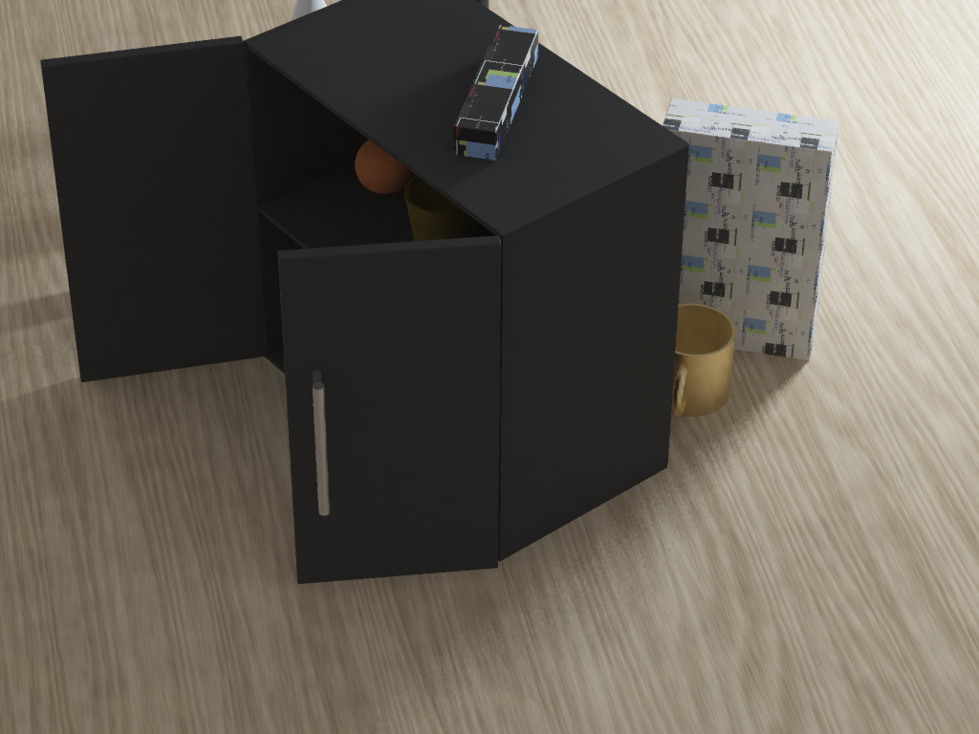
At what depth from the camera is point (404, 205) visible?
108.60 inches

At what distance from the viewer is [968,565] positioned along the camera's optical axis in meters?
2.647

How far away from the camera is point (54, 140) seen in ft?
8.688

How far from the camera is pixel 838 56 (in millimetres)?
3363

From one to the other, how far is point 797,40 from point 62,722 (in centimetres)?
143.6

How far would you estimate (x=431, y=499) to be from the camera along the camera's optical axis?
8.415 feet

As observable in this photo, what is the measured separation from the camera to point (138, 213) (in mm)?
2729

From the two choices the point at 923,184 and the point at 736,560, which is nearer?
the point at 736,560

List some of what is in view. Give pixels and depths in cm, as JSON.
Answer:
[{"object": "box", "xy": [495, 93], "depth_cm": 249.8}]

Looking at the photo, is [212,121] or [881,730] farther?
[212,121]

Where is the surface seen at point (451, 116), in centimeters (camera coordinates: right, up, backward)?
(-3.7, 24.3, -252.8)

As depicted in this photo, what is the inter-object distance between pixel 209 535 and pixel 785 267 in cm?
68.4

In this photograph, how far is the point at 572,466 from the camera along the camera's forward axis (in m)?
2.643

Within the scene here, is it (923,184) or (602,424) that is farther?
(923,184)

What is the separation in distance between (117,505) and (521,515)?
426 millimetres

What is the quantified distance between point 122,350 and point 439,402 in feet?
1.645

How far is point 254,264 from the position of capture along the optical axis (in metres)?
2.806

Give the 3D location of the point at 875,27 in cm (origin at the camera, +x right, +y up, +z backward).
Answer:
(50.5, 44.5, -341.7)
